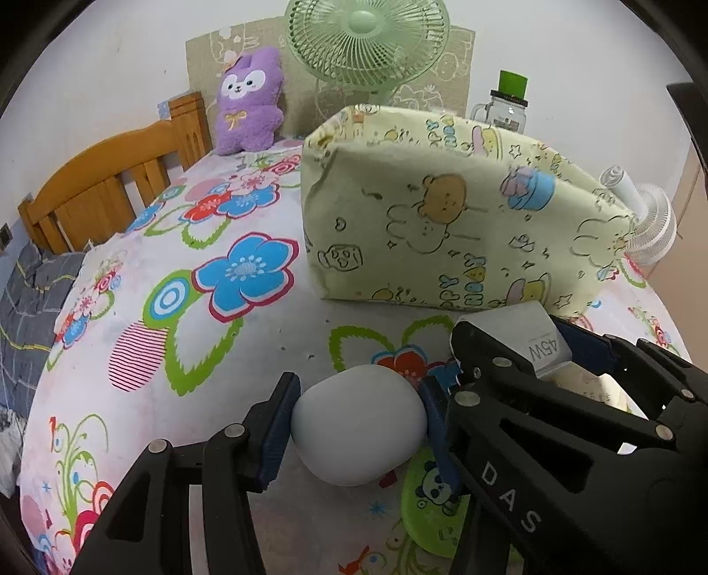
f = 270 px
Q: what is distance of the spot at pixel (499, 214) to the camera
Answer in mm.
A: 105 mm
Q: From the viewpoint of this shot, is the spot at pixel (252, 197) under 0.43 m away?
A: yes
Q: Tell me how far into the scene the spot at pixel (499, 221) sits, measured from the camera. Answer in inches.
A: 4.2 in
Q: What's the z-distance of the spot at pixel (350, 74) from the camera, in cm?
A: 25.8 cm
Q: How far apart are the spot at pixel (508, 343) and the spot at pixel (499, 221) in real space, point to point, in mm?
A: 57 mm
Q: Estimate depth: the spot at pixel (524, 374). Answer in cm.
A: 7.2 cm
